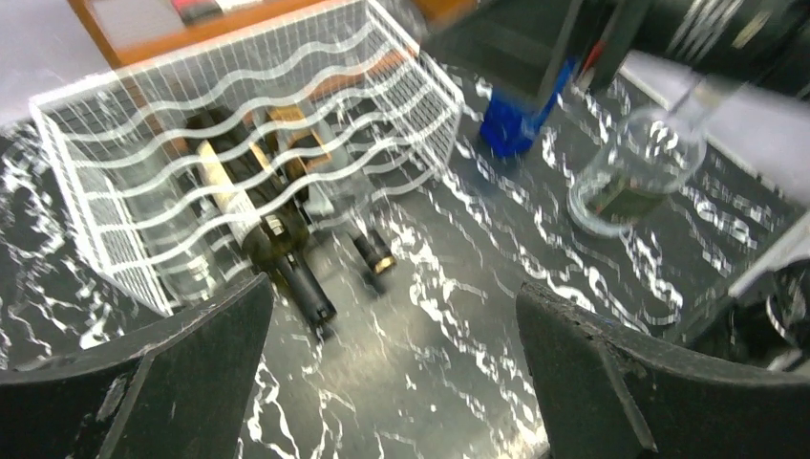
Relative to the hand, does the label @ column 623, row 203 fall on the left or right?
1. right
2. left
1. right
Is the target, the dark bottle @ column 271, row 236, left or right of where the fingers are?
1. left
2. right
1. left
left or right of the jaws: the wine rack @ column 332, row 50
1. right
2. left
2. left
